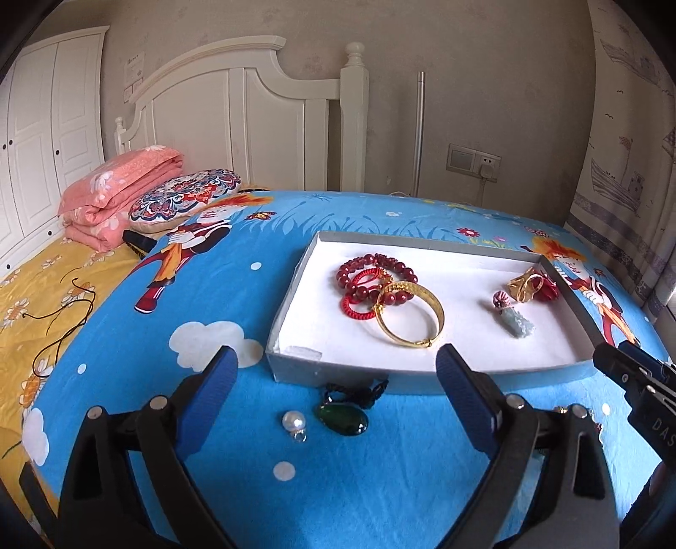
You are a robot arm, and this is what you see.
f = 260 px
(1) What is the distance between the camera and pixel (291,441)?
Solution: Around 13.3 cm.
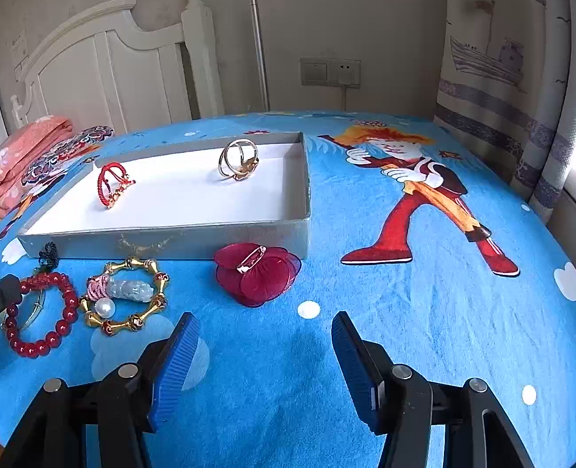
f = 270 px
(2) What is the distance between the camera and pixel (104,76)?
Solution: Around 77.6 cm.
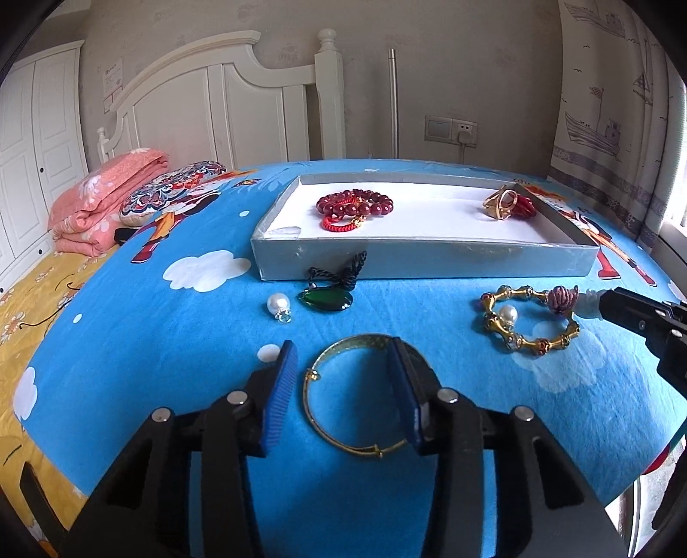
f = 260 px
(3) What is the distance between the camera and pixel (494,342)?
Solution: Around 13.1 cm.
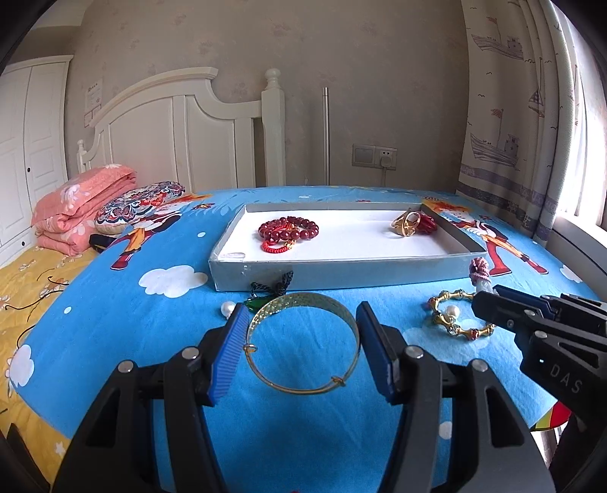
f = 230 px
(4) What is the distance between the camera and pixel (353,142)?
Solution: Around 82.9 cm.
